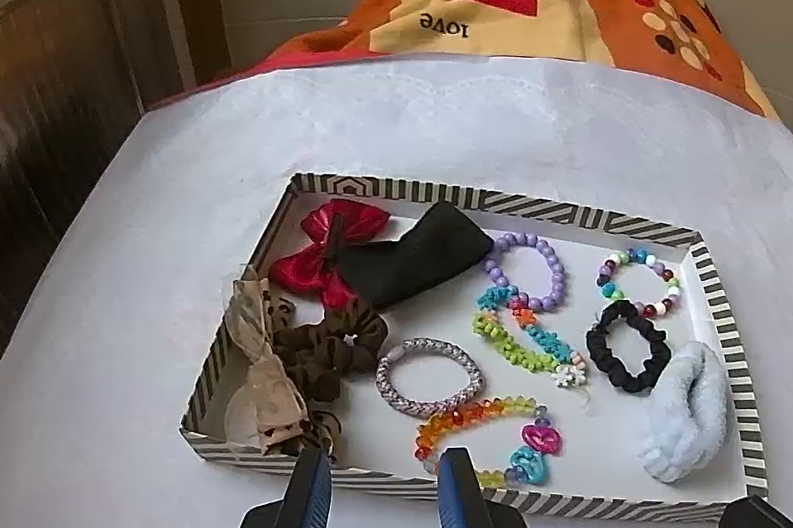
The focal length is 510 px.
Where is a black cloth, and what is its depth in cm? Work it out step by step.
Position in the image: (415, 263)
Opposite edges: (403, 233), (429, 289)
Size in pixels = sqrt((429 - 403)^2 + (289 - 233)^2) = 62 px
Real size: about 4.0 cm
Distance from the camera = focal length * real size / size in pixels = 510 * 4.0 / 62 = 32.9 cm
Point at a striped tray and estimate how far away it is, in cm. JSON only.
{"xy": [738, 358], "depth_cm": 27.8}
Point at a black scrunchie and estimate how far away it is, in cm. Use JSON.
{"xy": [628, 347], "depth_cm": 32.2}
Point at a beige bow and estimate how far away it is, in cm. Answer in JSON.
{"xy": [258, 374], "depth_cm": 26.3}
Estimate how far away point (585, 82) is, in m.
0.43
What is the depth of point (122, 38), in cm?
53.6
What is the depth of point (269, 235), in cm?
34.6
